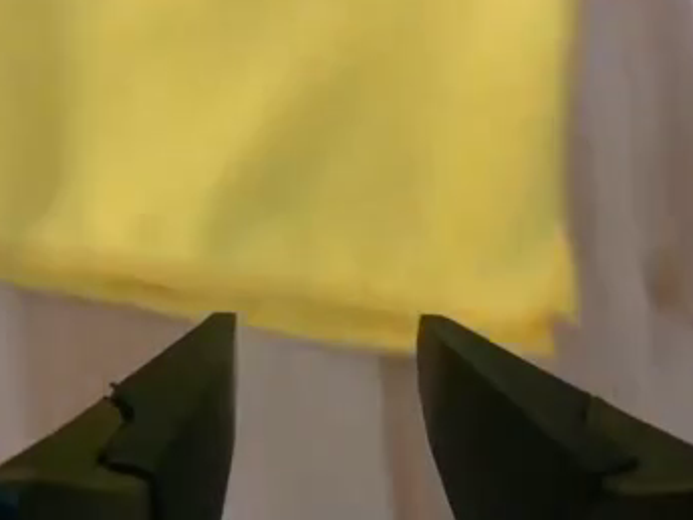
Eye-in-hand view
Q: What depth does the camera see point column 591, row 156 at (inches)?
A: 7.9 inches
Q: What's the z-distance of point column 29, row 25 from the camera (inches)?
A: 5.5 inches
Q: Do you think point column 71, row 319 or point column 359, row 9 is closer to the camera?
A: point column 71, row 319
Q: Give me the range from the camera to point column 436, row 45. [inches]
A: 7.1 inches
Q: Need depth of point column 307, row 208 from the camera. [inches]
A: 6.5 inches
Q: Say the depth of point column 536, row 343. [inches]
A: 7.4 inches
